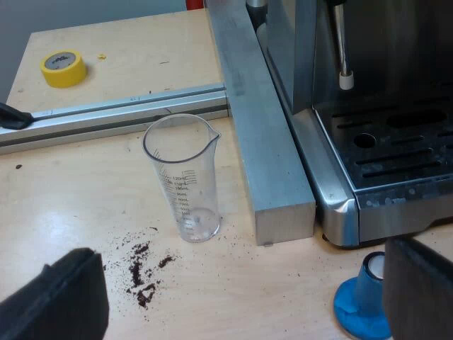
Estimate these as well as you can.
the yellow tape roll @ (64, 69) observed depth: 0.560 metres.
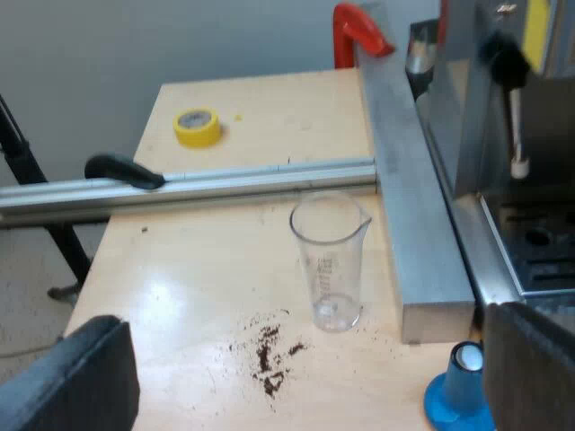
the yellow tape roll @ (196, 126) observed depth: 0.650 metres.
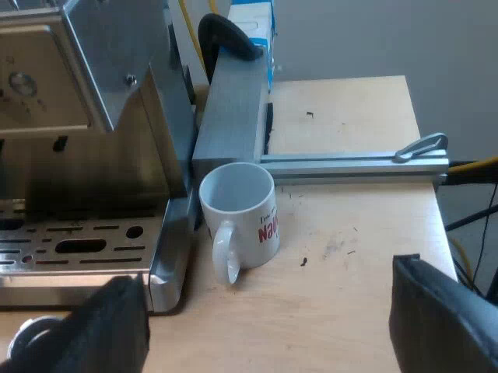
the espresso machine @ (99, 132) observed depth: 0.374 metres.
